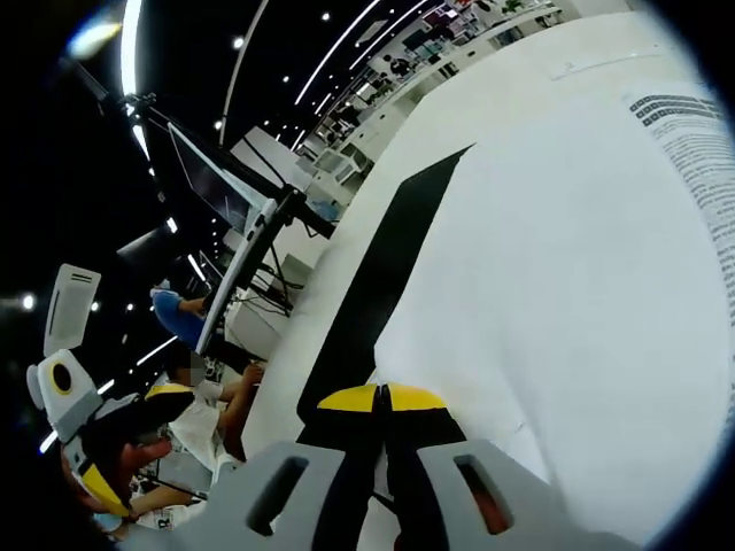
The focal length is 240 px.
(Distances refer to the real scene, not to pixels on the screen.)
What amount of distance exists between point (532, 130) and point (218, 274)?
134.7 centimetres

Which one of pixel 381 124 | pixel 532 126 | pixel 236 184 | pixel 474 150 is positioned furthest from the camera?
pixel 381 124

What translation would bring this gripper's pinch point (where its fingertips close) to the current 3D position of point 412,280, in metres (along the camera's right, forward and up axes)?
(0.023, 0.052, 0.062)

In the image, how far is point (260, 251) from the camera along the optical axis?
372mm

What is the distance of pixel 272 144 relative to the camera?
382.5 centimetres

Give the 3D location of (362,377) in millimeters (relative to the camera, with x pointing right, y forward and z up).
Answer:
(-10, 165, -69)

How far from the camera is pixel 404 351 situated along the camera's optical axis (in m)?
0.142

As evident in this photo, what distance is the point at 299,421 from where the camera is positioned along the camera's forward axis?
19.6 centimetres

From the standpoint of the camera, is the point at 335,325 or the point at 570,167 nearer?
the point at 570,167

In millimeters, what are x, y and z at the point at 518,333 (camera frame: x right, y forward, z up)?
(62, 91, -23)

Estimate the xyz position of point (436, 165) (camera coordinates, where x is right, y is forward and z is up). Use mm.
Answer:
(74, 268, 142)

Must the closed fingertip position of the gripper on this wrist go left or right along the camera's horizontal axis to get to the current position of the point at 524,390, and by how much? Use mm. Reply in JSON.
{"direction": "right", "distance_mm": 53}

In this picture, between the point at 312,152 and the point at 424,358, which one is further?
the point at 312,152

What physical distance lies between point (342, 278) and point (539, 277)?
9.22 inches

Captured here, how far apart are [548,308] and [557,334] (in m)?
0.014

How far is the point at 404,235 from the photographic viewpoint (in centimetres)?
23.1

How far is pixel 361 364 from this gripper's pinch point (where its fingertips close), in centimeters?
5.2

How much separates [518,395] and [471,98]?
478 millimetres

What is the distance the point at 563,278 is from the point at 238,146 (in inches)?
200.91

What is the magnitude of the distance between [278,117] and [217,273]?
15.465 ft

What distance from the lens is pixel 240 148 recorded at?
357.4 centimetres

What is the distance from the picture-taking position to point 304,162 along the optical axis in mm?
3357

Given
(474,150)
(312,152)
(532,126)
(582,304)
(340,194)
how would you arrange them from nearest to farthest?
(582,304), (532,126), (474,150), (340,194), (312,152)

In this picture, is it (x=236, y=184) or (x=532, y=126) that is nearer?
(x=532, y=126)

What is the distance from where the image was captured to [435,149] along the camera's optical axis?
304 mm

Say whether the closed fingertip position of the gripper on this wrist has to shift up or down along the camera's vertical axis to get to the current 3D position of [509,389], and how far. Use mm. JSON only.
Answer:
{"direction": "up", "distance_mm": 18}

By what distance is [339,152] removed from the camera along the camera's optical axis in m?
2.783
